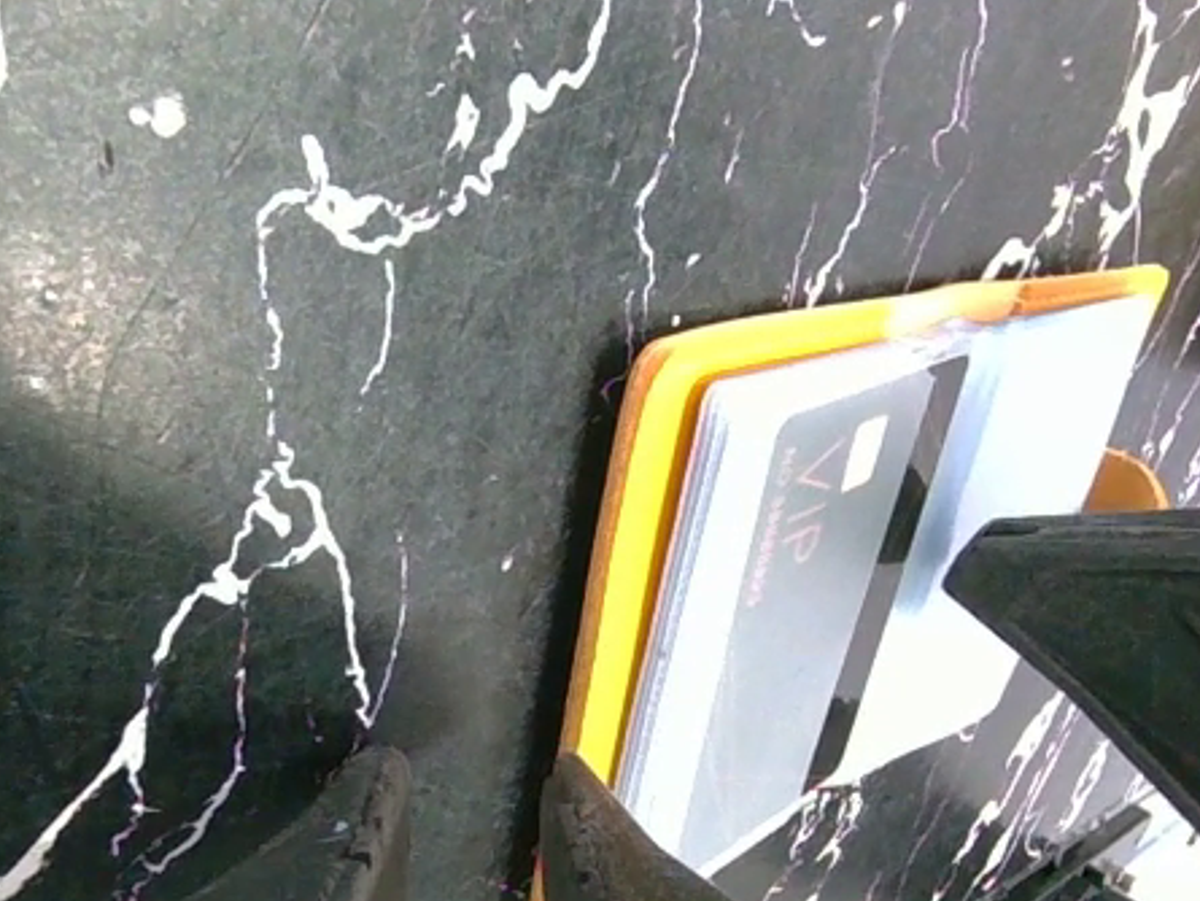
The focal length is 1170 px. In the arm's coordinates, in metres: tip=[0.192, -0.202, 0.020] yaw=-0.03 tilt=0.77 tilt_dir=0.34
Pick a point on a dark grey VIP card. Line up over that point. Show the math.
Dark grey VIP card: at (845, 443)
Spot straight below the gripper: (430, 734)
Offset right in the picture ≈ 0.067 m
Offset up in the picture ≈ 0.024 m
Picture right, in the arm's axes = (cos(yaw), sin(yaw)) = (cos(-0.03), sin(-0.03)) = (1.000, -0.030)
Picture up, in the arm's axes = (-sin(yaw), cos(yaw)) = (0.030, 1.000)
Move = offset right * picture right + offset up * picture up = 0.067 * (1.000, -0.030) + 0.024 * (0.030, 1.000) = (0.068, 0.022) m
Target = tip + move = (0.192, -0.202) + (0.068, 0.022) = (0.260, -0.180) m
Distance to move = sqrt(0.068^2 + 0.022^2) = 0.071 m
Lined up already (within 0.02 m)? 0.071 >= 0.02, so no
